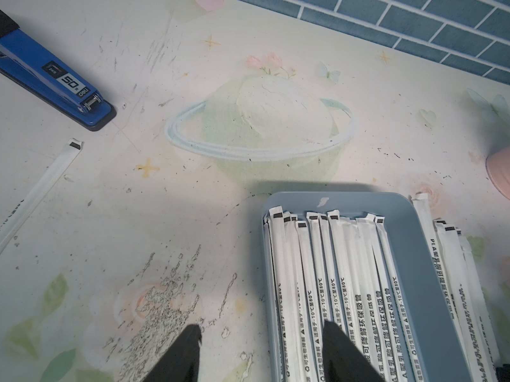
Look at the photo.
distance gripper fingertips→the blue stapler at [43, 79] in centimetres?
28.7 cm
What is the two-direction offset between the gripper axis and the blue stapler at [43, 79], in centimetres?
left by 20.8 cm, then up by 9.6 cm
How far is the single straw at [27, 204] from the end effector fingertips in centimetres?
24.9 cm
